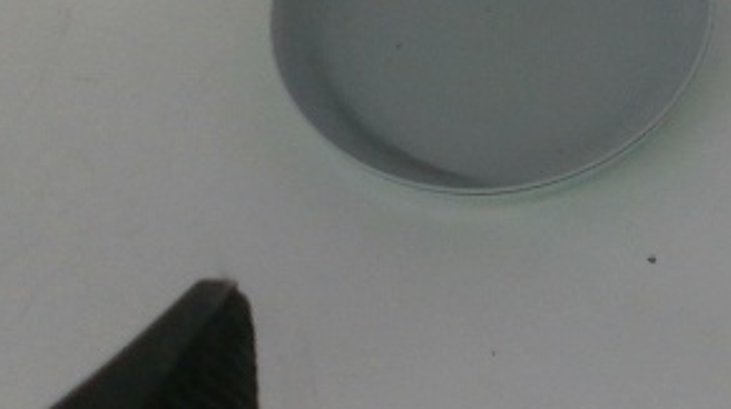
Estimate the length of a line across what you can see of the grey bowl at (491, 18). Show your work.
Actual size ≈ 18.4 cm
Edge pixels: (272, 13), (709, 13)
Apparent size = 709 − 272 = 437 px
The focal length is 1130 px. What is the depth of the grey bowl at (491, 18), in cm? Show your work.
Distance from the camera = focal length × actual size ÷ apparent size = 1130 × 18.4 ÷ 437 = 47.6 cm
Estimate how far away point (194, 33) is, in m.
0.515
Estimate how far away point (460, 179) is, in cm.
44.4
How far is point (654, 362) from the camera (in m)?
0.397
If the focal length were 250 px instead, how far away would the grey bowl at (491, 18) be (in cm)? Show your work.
Distance from the camera = focal length × actual size ÷ apparent size = 250 × 18.4 ÷ 437 = 10.5 cm
